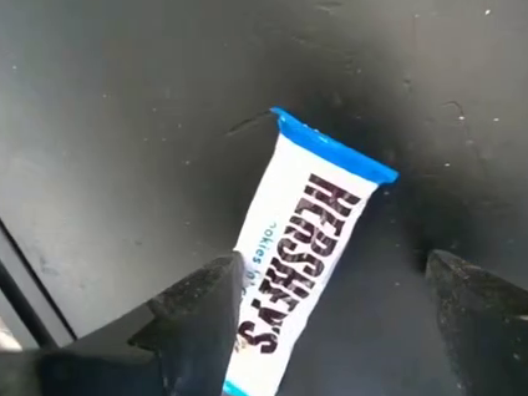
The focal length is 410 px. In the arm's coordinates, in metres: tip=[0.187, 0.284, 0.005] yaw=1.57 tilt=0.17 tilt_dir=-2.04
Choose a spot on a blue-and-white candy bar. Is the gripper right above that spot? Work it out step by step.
Blue-and-white candy bar: at (301, 278)
Where the gripper would land: (339, 269)
Offset right in the picture ≈ -0.009 m
Offset up in the picture ≈ 0.001 m
Picture right, in the arm's axes = (cos(yaw), sin(yaw)) = (cos(1.57), sin(1.57)) = (0.001, 1.000)
Picture up, in the arm's axes = (-sin(yaw), cos(yaw)) = (-1.000, 0.001)
Move = offset right * picture right + offset up * picture up = -0.009 * (0.001, 1.000) + 0.001 * (-1.000, 0.001) = (-0.001, -0.009) m
Target = tip + move = (0.187, 0.284) + (-0.001, -0.009) = (0.186, 0.275) m
Distance to move = sqrt((-0.001)^2 + (-0.009)^2) = 0.009 m
Lined up (within 0.02 m)? 0.009 < 0.02, so yes
